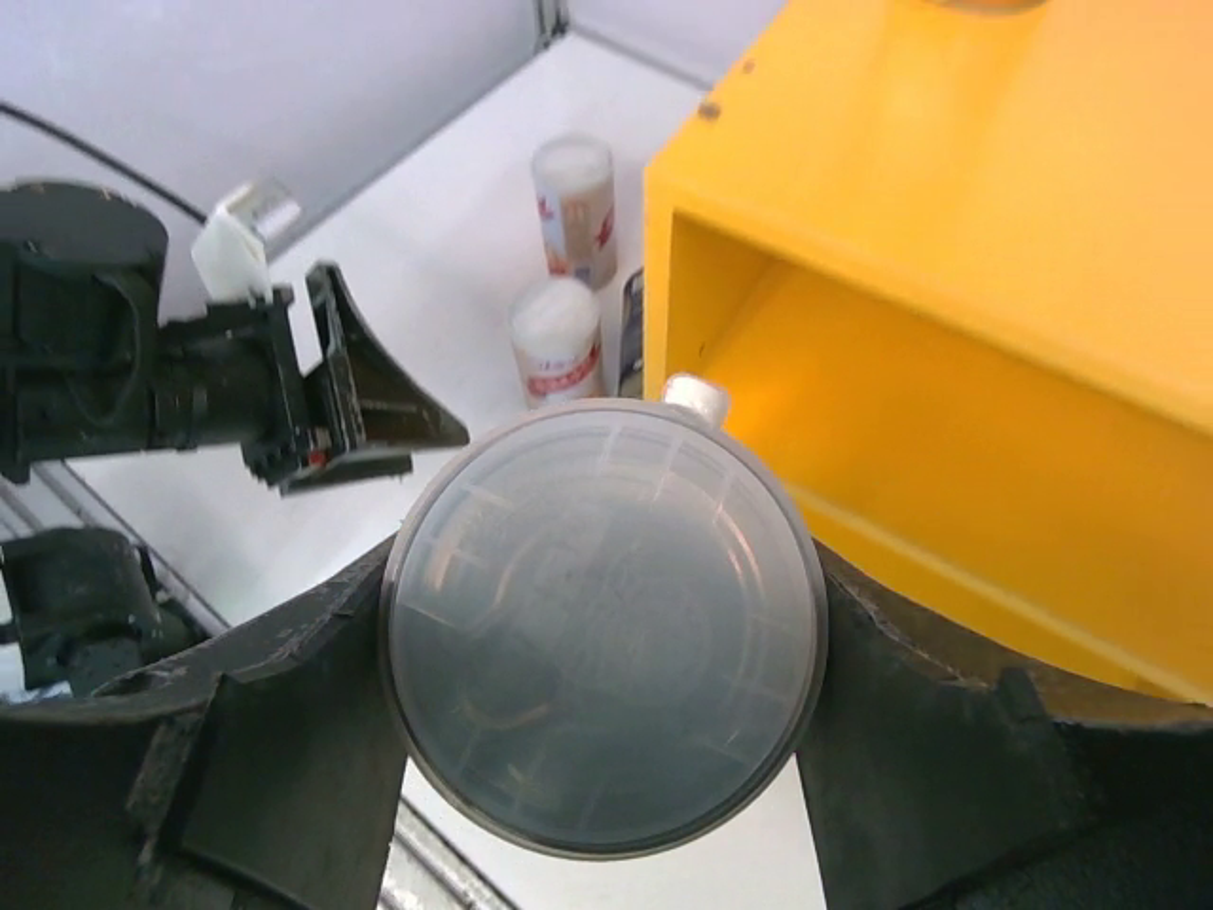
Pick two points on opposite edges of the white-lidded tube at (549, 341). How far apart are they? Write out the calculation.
Physical size: about 6.0 cm
Edge pixels: (513, 348), (599, 332)
Size in the image = sqrt((599 - 513)^2 + (348 - 332)^2) = 87 px
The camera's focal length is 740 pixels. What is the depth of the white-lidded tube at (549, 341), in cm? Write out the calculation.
Depth = focal length * physical size / size in the image = 740 * 6.0 / 87 = 51.0 cm
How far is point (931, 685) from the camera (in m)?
0.075
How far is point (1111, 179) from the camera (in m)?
0.245
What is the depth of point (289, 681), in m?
0.076
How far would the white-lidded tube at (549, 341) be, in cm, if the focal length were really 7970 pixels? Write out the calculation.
Depth = focal length * physical size / size in the image = 7970 * 6.0 / 87 = 549.7 cm
